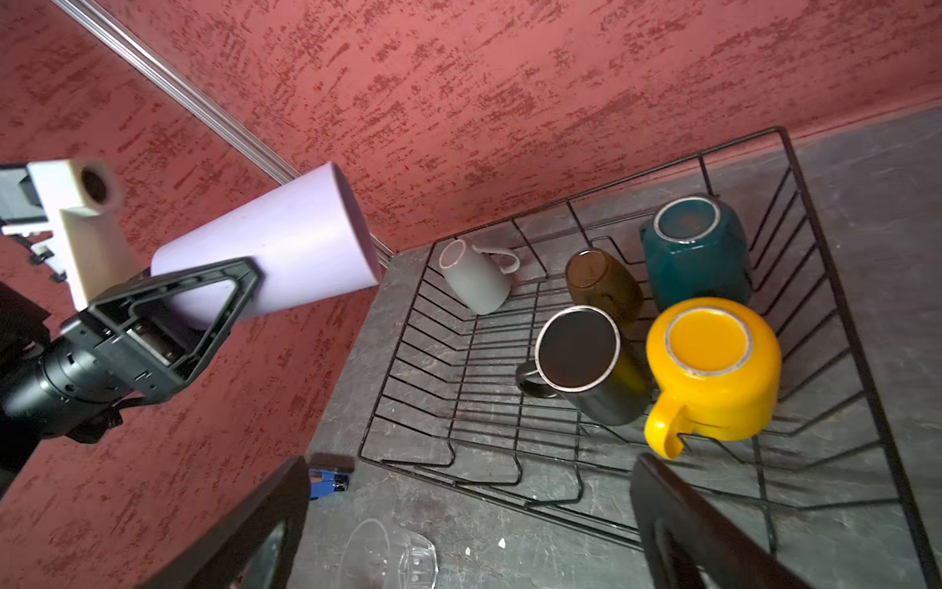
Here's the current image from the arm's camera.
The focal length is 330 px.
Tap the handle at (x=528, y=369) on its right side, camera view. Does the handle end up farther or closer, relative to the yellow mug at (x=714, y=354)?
farther
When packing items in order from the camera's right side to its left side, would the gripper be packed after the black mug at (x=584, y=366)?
yes
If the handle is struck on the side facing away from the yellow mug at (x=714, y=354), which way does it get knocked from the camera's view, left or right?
right
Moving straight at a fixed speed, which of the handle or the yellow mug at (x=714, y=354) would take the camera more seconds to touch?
the handle
